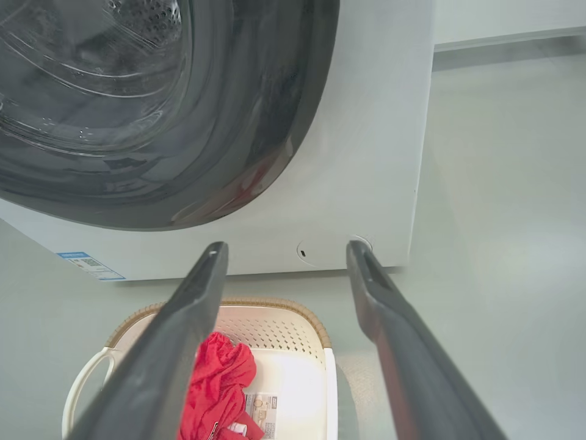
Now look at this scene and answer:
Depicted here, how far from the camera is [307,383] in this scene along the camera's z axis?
1.277 ft

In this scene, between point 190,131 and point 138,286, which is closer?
point 190,131

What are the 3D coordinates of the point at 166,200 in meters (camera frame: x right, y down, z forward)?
(-0.143, -0.022, 0.344)

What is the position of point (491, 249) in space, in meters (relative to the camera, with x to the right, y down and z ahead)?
(0.335, 0.050, 0.497)

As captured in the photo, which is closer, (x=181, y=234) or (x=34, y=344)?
(x=181, y=234)

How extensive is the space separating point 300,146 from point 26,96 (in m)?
0.31

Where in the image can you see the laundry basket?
(284, 324)

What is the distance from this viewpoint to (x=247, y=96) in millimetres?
254

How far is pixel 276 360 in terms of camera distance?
419mm

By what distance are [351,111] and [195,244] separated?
30.7 cm

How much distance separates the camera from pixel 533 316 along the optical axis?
16.12 inches

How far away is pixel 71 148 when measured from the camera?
1.151 ft

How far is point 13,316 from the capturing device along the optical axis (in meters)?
0.68

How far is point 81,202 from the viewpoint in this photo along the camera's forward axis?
0.37 metres

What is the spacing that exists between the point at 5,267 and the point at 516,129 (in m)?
1.36

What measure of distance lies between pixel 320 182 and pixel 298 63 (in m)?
0.14

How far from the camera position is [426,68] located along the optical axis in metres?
0.25

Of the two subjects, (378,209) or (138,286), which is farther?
(138,286)
